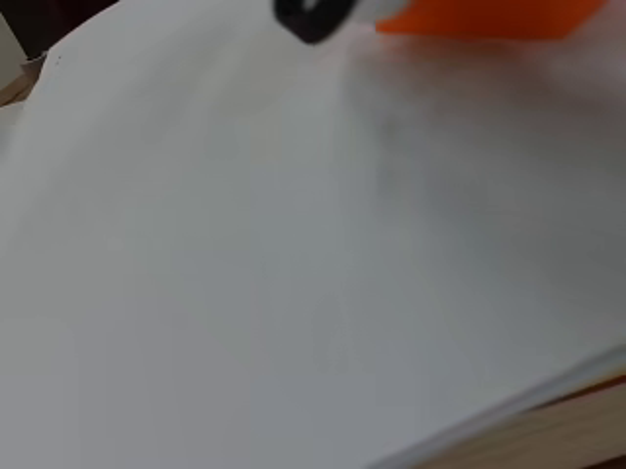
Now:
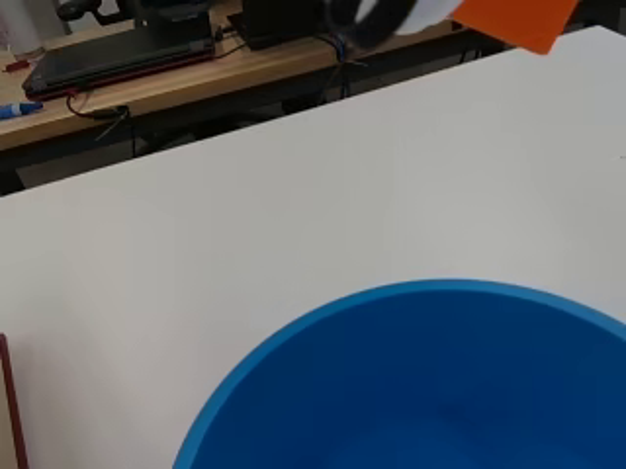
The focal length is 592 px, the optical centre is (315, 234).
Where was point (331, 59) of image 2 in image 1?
out of view
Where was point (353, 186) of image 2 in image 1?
out of view
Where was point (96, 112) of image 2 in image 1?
out of view
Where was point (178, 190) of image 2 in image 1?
out of view
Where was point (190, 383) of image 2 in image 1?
out of view
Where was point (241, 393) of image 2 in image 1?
out of view
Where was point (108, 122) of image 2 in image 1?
out of view
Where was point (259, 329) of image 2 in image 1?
out of view
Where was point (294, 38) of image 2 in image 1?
out of view
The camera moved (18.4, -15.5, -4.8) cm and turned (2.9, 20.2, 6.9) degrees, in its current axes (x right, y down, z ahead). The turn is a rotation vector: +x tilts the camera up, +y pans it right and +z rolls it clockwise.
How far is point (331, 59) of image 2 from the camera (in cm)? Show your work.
Match in image 1: out of view, so can't triangulate
Estimated depth ≈ 108.2 cm
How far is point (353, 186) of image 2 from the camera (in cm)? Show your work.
Match in image 1: out of view, so can't triangulate
Estimated depth ≈ 48.7 cm
